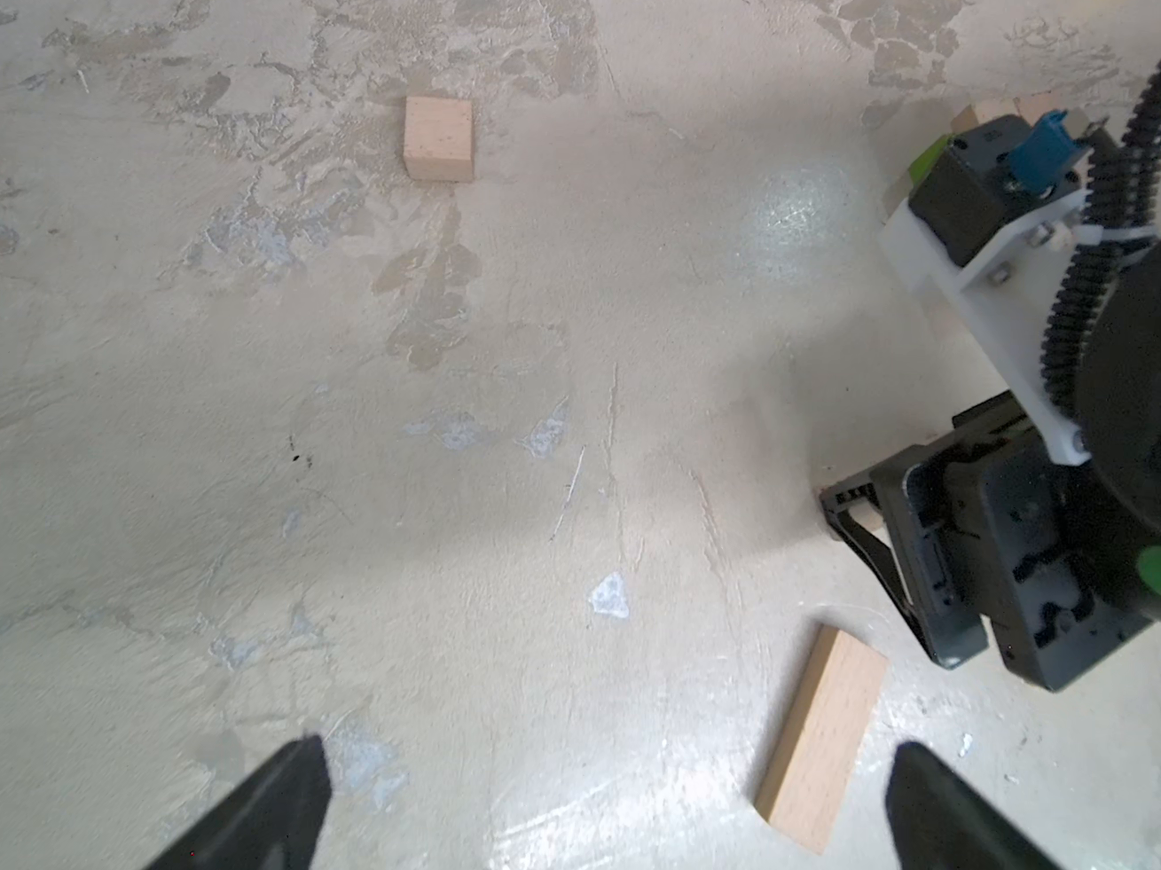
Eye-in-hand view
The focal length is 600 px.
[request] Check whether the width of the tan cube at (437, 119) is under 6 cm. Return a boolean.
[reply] True
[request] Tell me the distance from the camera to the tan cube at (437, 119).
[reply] Its depth is about 27.0 cm.
